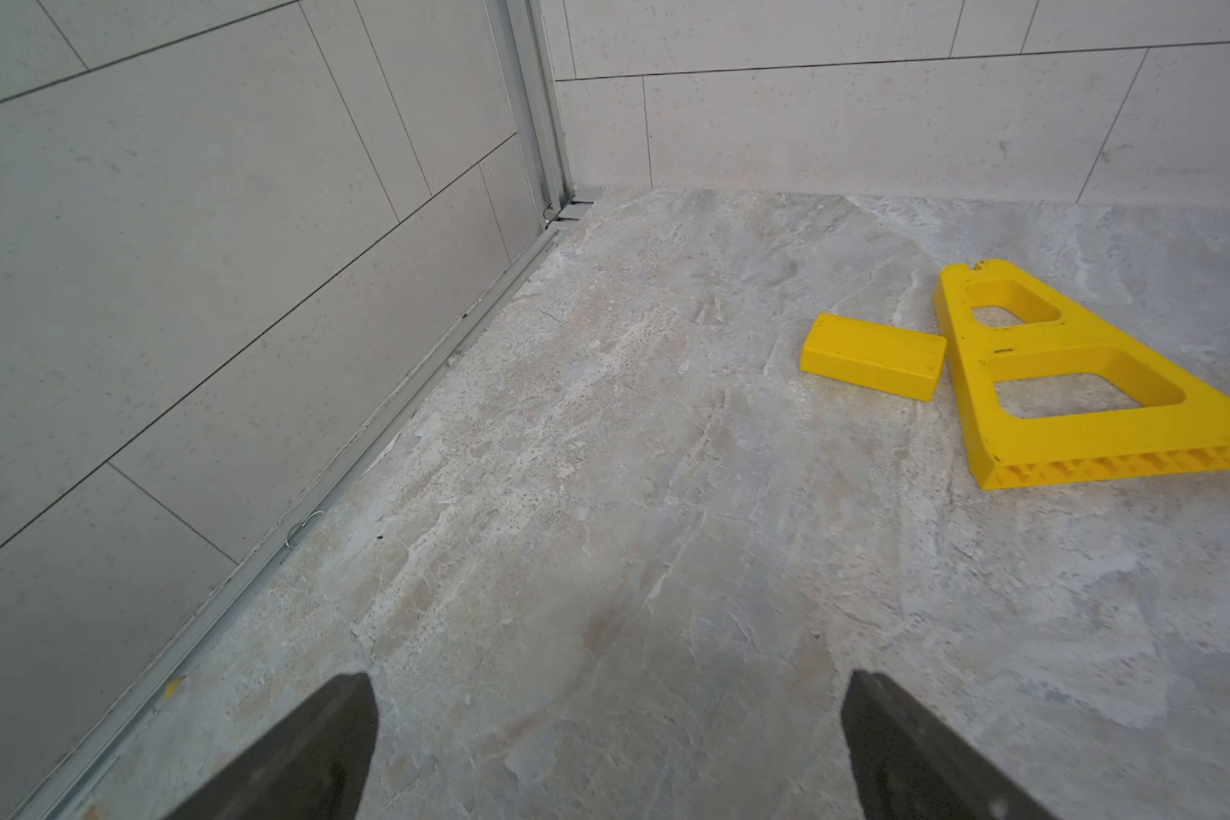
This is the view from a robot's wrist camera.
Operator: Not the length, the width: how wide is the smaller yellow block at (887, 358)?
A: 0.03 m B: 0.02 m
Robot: A
